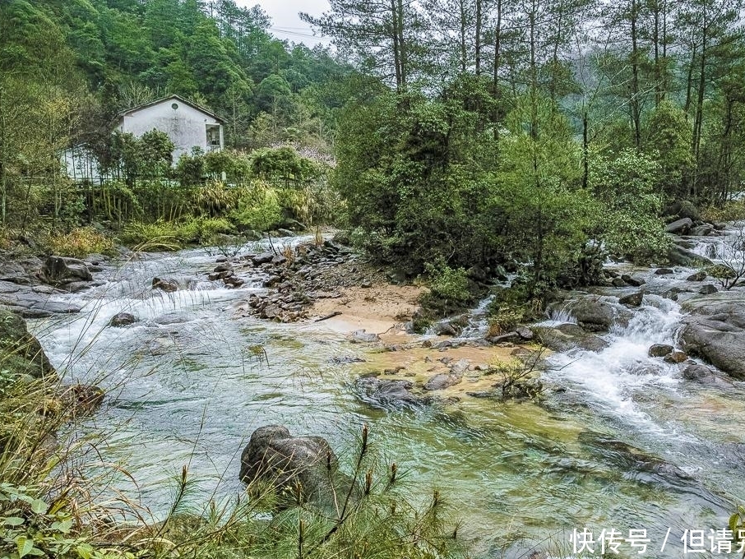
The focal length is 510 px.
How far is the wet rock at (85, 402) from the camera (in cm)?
368.4
